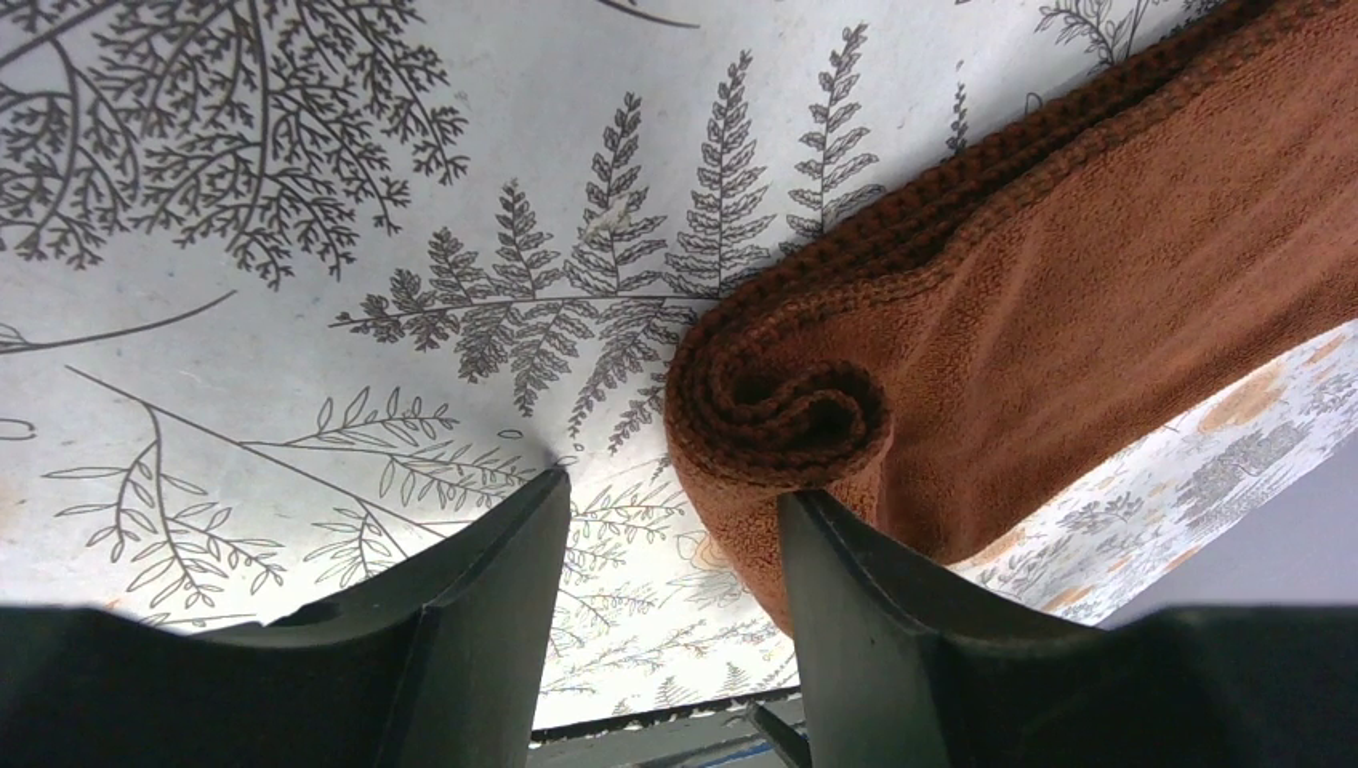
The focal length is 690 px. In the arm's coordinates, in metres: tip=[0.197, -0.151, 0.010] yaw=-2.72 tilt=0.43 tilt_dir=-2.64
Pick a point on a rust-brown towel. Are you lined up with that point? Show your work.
Rust-brown towel: at (1115, 256)
Where the gripper would land: (663, 469)
Offset right in the image ≈ 0.114 m
Offset up in the image ≈ 0.026 m
Image right, in the arm's axes = (cos(yaw), sin(yaw)) = (cos(-2.72), sin(-2.72)) = (-0.912, -0.409)
Image up, in the arm's axes = (-sin(yaw), cos(yaw)) = (0.409, -0.912)
Move = offset right * image right + offset up * image up = 0.114 * (-0.912, -0.409) + 0.026 * (0.409, -0.912) = (-0.093, -0.070) m
Goal = tip + move = (0.197, -0.151) + (-0.093, -0.070) = (0.104, -0.221) m
Length of the move = sqrt((-0.093)^2 + (-0.070)^2) = 0.116 m
Lined up (within 0.02 m)? 0.116 >= 0.02, so no
